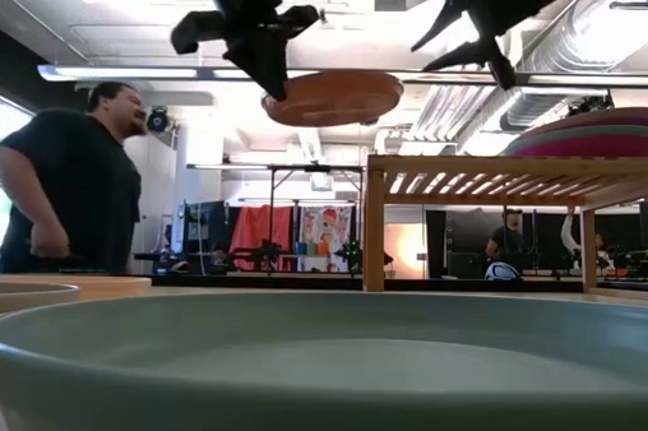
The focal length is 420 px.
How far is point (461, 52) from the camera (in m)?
0.522
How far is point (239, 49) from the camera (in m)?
0.445
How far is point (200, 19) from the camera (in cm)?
38.1
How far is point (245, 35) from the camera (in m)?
0.429
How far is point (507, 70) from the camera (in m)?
0.519
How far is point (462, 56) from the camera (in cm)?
52.1
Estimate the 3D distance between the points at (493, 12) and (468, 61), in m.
0.059
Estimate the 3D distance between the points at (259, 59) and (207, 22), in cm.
8.2
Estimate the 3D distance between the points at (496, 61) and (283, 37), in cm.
27.5
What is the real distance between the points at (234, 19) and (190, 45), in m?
0.068
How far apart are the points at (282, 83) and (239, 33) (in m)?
0.067
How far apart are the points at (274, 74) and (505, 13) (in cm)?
27.8
